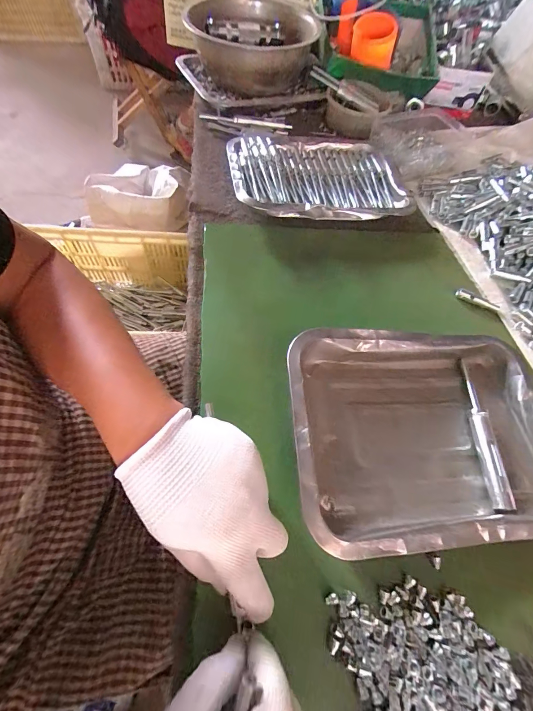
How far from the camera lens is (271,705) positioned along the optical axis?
181 millimetres

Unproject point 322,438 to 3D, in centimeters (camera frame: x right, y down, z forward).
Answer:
(5.1, 7.5, 30.1)

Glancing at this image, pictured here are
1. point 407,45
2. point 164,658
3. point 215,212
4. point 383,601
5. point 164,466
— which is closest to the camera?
point 164,466

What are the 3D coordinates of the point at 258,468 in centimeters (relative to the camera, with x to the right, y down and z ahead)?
(-0.6, 7.8, 23.0)

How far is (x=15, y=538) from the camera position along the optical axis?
0.232 metres

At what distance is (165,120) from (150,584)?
150.6cm

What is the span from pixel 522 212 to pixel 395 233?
184 millimetres

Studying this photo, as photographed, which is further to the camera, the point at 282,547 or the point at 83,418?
the point at 83,418

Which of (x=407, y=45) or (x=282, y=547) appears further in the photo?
(x=407, y=45)

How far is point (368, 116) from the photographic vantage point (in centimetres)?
51.9

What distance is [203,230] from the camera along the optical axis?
1.315ft

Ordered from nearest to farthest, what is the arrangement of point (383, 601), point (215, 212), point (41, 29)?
point (383, 601) < point (215, 212) < point (41, 29)

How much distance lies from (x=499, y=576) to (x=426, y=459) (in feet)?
0.320

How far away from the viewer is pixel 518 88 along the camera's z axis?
24.04 inches

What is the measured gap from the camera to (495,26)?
62.5cm

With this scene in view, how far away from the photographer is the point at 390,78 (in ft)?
1.816

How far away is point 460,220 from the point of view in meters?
0.461

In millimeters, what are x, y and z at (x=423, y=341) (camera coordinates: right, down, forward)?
(162, -16, 330)

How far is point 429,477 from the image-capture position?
307mm

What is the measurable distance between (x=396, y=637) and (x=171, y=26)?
928mm

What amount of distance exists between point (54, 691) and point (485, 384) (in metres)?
0.503

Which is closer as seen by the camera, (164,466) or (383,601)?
(164,466)

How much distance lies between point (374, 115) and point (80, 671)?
81.0 cm
